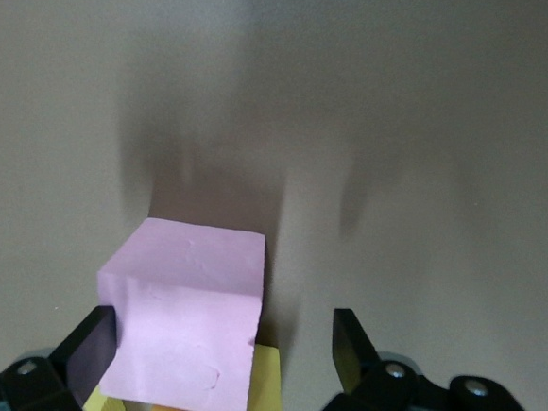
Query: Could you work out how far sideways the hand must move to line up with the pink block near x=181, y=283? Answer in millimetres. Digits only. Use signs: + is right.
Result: -15
